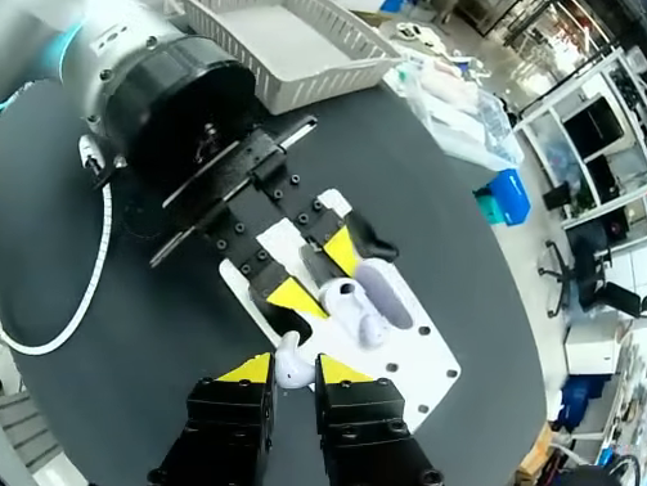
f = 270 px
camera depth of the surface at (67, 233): 20.4 centimetres
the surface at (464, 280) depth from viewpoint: 35.7 centimetres
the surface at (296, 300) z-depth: 14.9 centimetres
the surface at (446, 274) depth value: 34.8 centimetres
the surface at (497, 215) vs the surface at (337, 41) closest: The surface at (337, 41)
